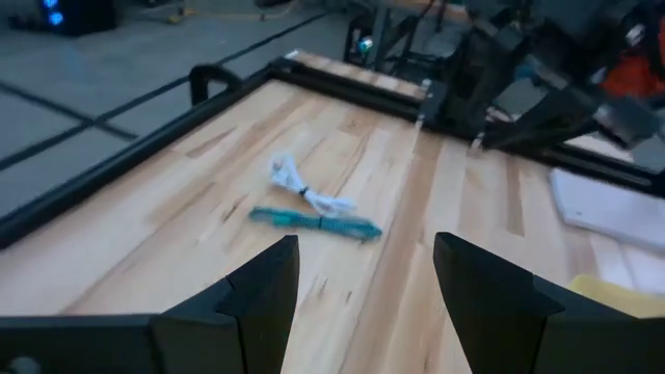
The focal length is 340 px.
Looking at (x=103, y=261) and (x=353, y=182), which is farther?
(x=353, y=182)

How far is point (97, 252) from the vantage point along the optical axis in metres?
0.322

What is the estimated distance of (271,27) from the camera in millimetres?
3620

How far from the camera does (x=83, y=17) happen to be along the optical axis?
8.873 ft

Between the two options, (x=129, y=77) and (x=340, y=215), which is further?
(x=129, y=77)

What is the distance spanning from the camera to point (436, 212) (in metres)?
0.449

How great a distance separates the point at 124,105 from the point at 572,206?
2.323 metres

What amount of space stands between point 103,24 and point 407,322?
362.7cm

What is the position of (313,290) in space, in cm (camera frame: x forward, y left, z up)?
(33.1, 2.2, -9.8)

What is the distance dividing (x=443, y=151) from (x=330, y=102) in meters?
0.230

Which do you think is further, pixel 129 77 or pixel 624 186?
pixel 129 77

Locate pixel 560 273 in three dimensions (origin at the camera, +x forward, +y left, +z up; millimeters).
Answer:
(399, -269, -100)

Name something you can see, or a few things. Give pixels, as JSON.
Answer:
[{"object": "teal cable", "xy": [317, 220]}]

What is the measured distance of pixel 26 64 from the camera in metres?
2.245

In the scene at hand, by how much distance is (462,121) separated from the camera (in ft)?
1.950

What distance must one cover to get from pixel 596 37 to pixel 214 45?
3.255m

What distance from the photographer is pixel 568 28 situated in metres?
0.254

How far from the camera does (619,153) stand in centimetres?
65.4
